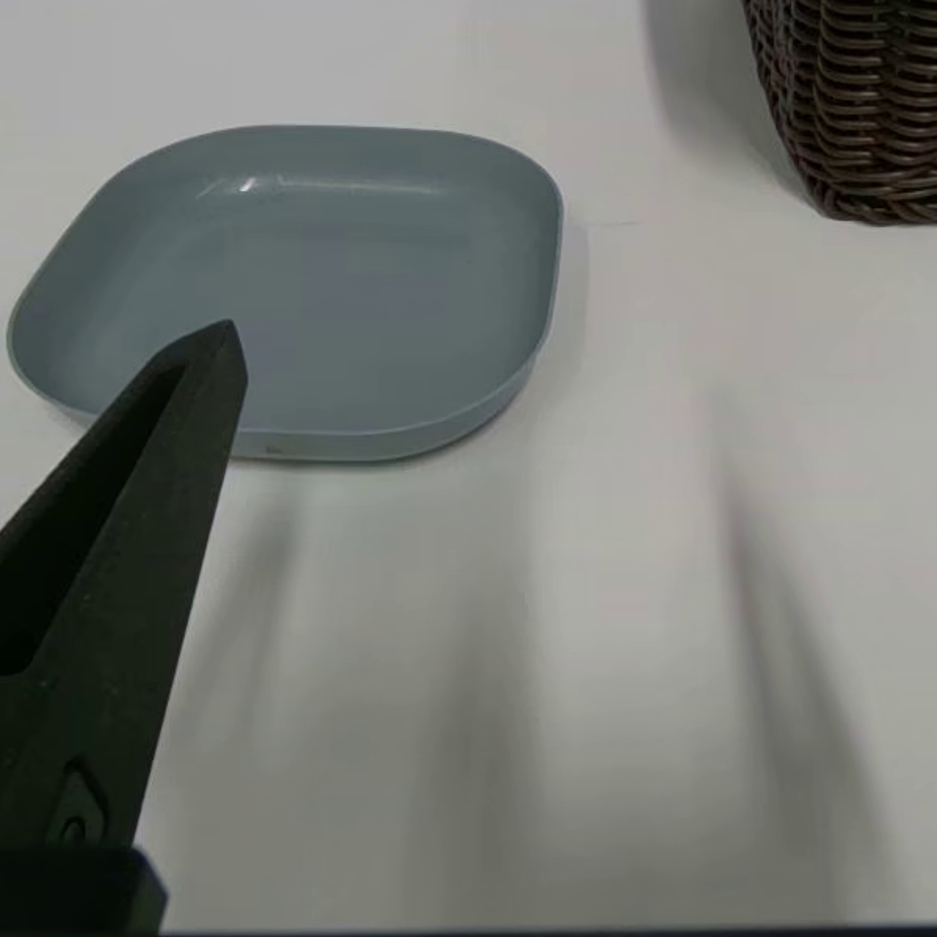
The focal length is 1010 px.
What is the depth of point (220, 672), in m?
0.204
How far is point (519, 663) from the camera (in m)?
0.207
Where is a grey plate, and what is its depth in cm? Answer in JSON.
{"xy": [354, 237], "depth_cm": 31.6}
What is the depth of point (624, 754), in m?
0.192
